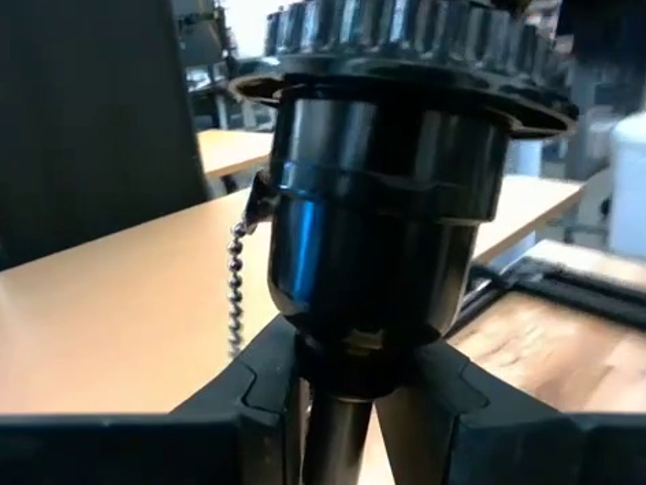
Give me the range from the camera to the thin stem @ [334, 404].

0.083 meters

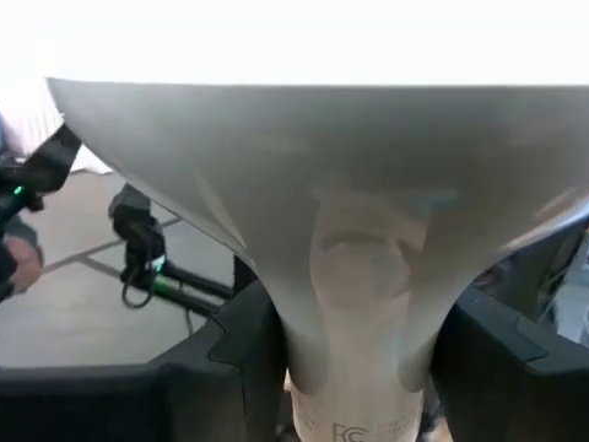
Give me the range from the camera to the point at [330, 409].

0.088 meters

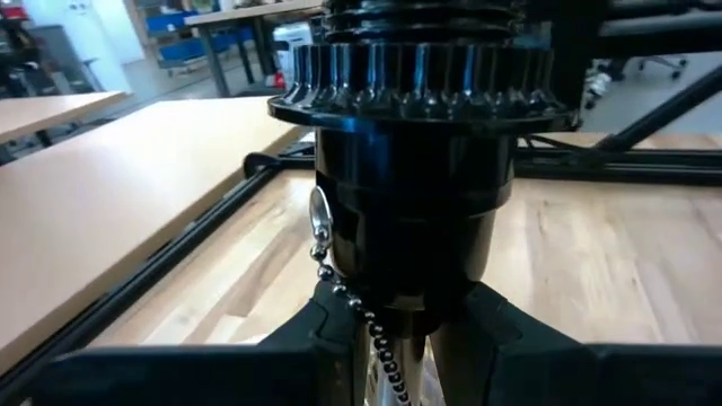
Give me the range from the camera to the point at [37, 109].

1.278 meters

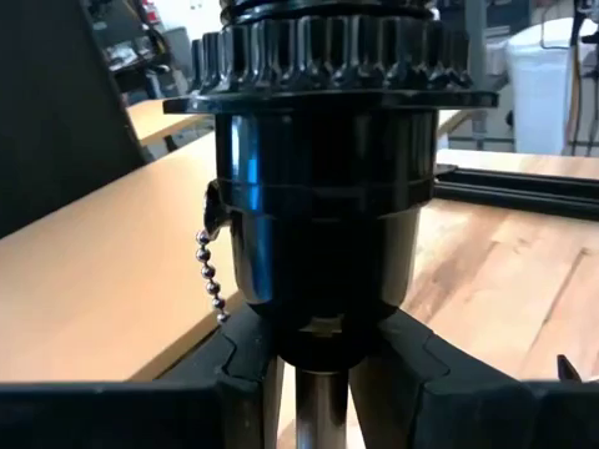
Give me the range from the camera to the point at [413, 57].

0.065 meters

